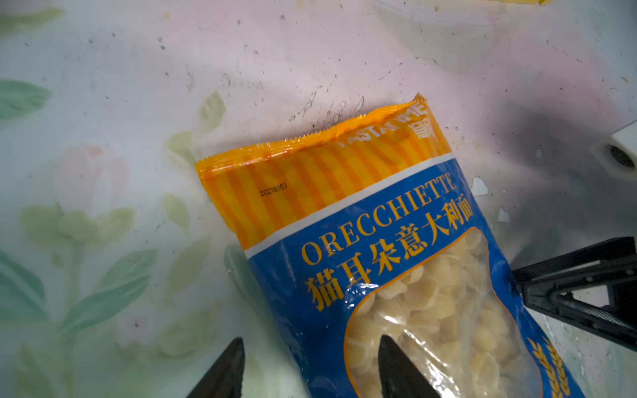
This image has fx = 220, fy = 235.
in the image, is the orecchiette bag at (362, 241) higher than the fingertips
Yes.
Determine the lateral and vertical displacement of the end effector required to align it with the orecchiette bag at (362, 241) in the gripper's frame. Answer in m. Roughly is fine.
Move the gripper 0.03 m to the right and 0.02 m up.
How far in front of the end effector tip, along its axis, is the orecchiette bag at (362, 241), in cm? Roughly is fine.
I'd say 4 cm.
